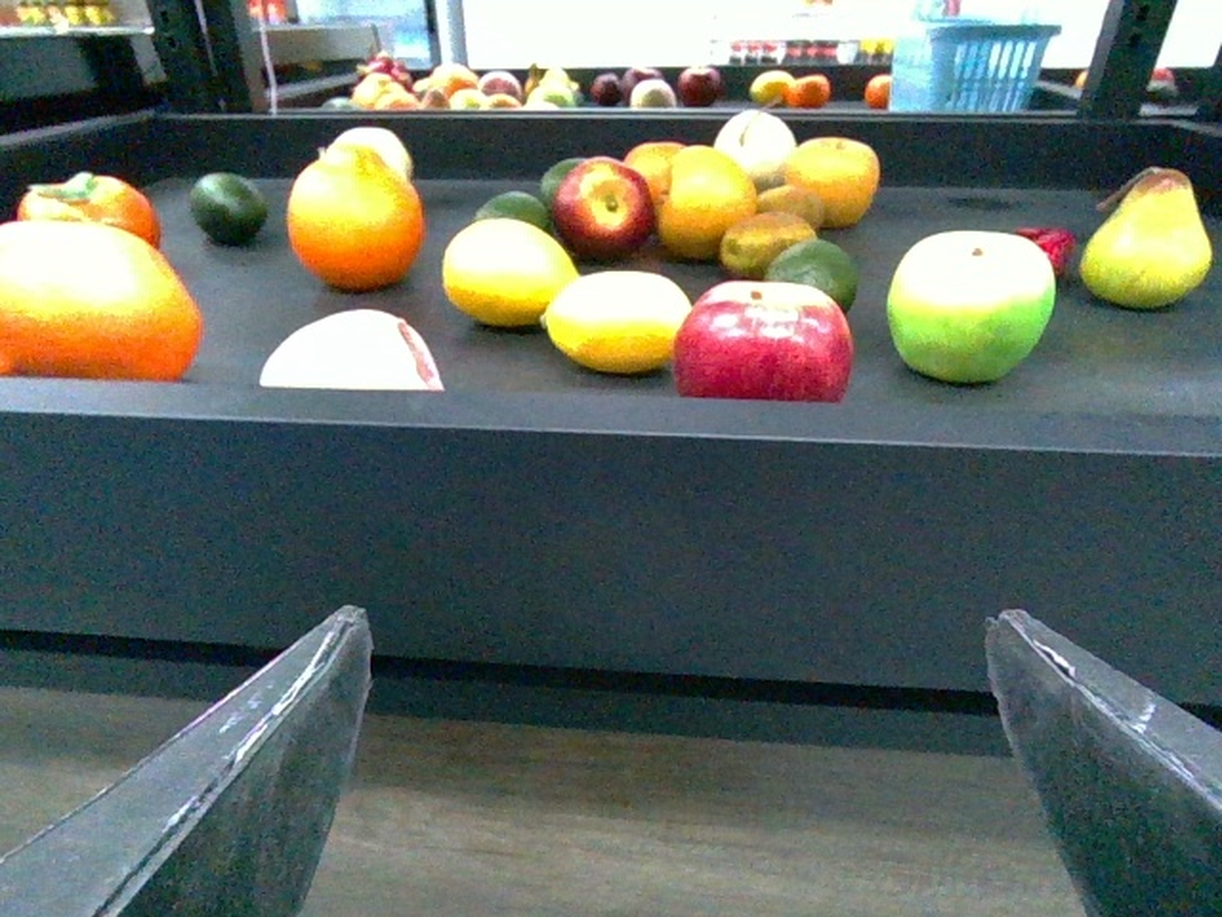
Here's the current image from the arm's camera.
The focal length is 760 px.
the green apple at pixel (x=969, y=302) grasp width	3.2 inches
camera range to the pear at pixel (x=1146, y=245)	19.0 inches
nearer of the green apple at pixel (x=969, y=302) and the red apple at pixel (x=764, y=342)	The red apple
